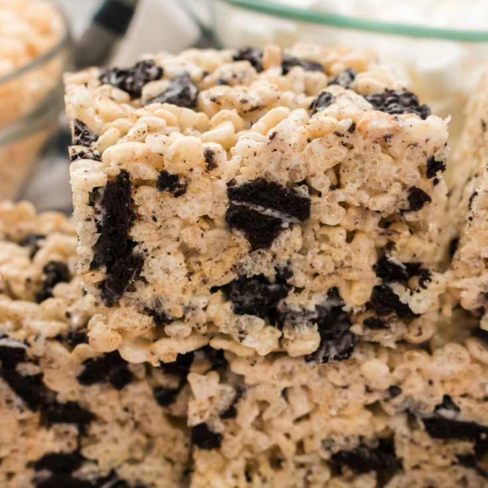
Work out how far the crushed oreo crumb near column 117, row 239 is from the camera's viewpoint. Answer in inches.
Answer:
around 5.8 in
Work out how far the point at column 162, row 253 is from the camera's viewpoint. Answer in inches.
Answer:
around 5.9 in
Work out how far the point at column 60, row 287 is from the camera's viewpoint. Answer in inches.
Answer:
around 6.9 in
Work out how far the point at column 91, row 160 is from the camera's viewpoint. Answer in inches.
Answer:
around 5.8 in
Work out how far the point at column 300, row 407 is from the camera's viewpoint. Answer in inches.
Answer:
around 6.6 in
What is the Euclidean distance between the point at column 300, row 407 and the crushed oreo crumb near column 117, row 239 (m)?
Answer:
around 0.048 m
